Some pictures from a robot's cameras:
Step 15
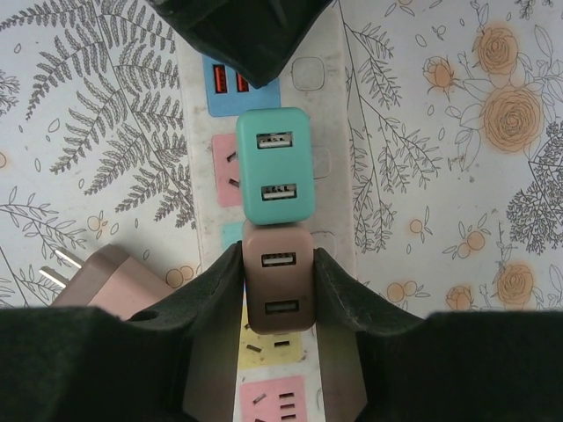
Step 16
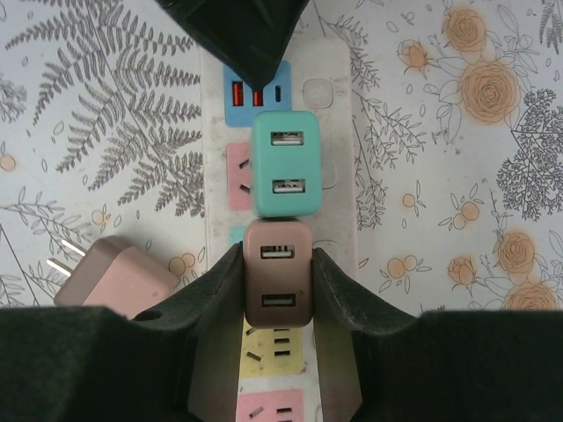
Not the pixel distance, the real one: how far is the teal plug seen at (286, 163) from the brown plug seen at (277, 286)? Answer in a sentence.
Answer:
It comes to 4.5cm.
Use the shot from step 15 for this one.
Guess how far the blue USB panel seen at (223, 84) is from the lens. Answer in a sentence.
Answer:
I'd say 15.7cm.
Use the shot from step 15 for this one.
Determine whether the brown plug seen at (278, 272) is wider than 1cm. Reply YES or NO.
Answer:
YES
